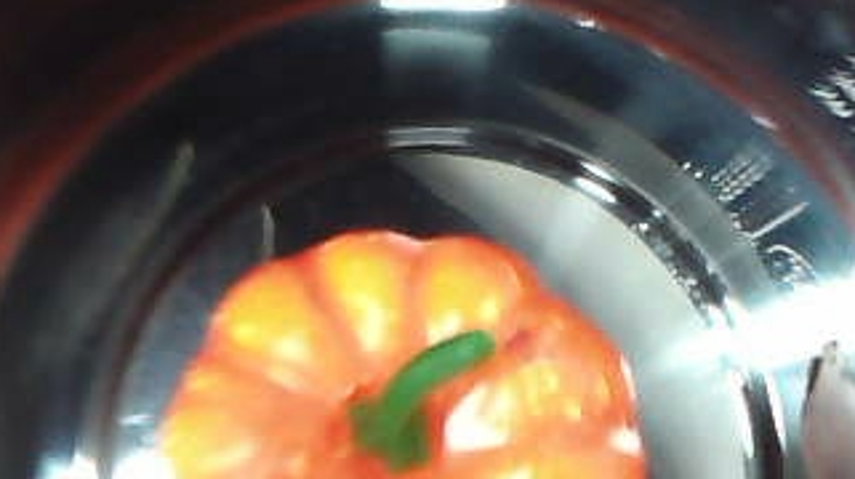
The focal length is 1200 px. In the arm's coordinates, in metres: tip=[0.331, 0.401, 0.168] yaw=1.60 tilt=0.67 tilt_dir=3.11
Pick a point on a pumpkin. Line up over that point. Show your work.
Pumpkin: at (403, 475)
Going straight down, the gripper lands at: (377, 407)
Offset right in the image ≈ 0.005 m
Offset up in the image ≈ -0.007 m
Image right, in the arm's axes = (cos(yaw), sin(yaw)) = (cos(1.60), sin(1.60)) = (-0.029, 1.000)
Image up, in the arm's axes = (-sin(yaw), cos(yaw)) = (-1.000, -0.029)
Move = offset right × image right + offset up × image up = 0.005 × (-0.029, 1.000) + (-0.007) × (-1.000, -0.029) = (0.007, 0.005) m
Goal = tip + move = (0.331, 0.401) + (0.007, 0.005) = (0.338, 0.406) m
Length of the move = √(0.007² + 0.005²) = 0.009 m
Lined up to begin with (within 0.02 m)? 0.009 < 0.02, so yes
